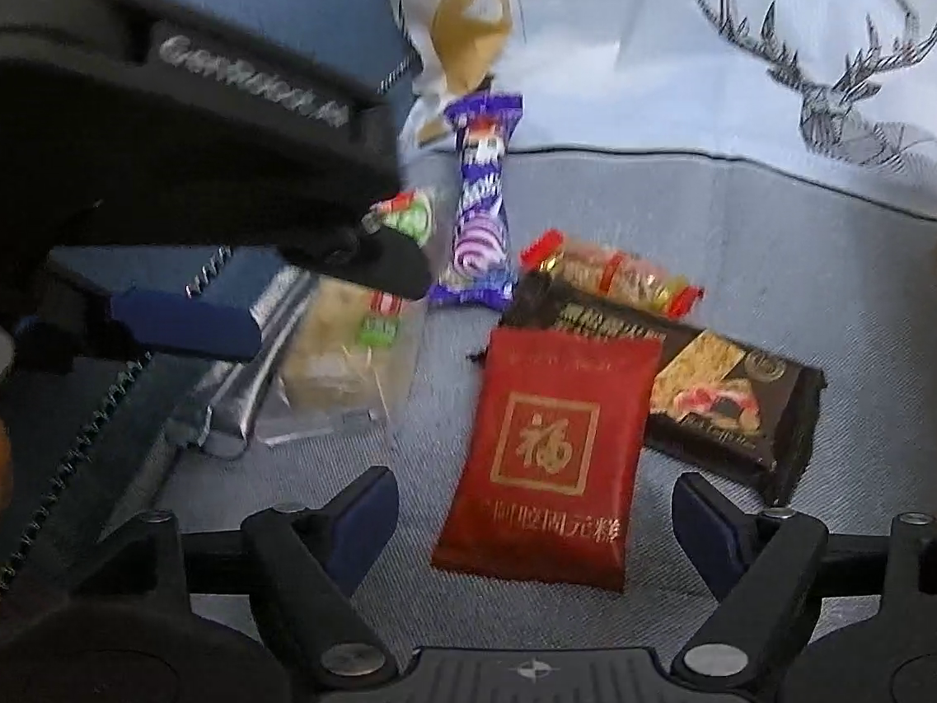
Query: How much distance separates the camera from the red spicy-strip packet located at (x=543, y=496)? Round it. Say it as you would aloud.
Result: sixteen centimetres
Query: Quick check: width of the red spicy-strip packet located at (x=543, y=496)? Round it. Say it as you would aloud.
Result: five centimetres
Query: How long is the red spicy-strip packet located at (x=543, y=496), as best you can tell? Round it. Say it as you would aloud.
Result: seven centimetres
